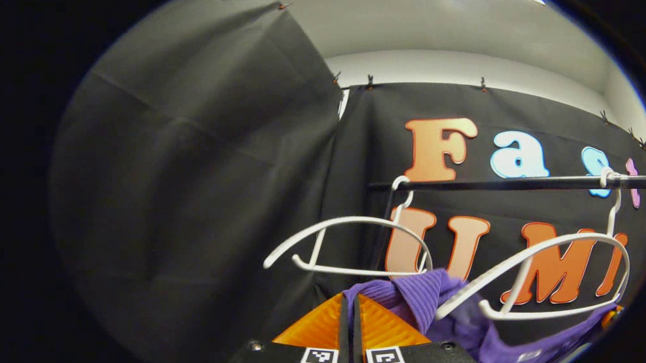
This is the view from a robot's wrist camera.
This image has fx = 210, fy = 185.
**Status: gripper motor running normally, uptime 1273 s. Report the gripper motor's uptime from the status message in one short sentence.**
The gripper motor's uptime is 1273 s.

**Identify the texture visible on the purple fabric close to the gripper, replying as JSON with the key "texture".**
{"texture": "ribbed"}

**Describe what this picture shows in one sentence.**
A gripper with orange fingers is near purple fabric and two white hangers, one of them hooked on a dark rail, in front of a black backdrop decorated with colourful letters.

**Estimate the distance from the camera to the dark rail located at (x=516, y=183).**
0.172 m.

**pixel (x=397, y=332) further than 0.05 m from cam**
Yes.

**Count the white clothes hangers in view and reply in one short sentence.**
There are two white clothes hangers.

